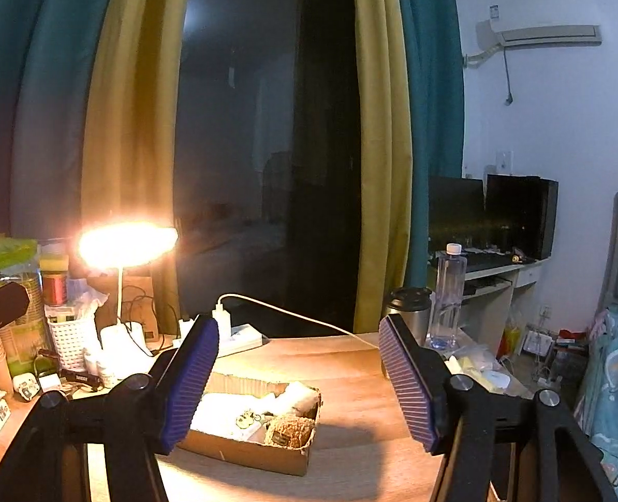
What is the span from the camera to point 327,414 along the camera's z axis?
1.531 ft

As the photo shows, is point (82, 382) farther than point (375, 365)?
No

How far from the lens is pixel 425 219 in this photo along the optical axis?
118.1 centimetres

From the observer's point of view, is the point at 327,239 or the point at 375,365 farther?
the point at 327,239

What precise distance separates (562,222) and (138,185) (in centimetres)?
213.4

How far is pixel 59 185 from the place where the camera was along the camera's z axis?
61.7 cm

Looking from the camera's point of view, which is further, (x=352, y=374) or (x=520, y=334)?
(x=520, y=334)

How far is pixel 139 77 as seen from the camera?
0.64 meters

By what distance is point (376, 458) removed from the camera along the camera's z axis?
36.5 centimetres

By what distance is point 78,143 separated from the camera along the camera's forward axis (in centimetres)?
62.7

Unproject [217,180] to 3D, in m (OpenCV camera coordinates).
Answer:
(-0.302, -0.231, 0.999)

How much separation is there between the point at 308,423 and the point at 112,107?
0.74 meters

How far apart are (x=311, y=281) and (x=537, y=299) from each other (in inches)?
60.83

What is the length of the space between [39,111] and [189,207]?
0.55 metres

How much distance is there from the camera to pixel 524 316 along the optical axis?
1.73 m

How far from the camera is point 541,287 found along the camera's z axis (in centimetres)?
163.1

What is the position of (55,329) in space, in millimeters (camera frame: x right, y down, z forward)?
(-462, 153, 434)
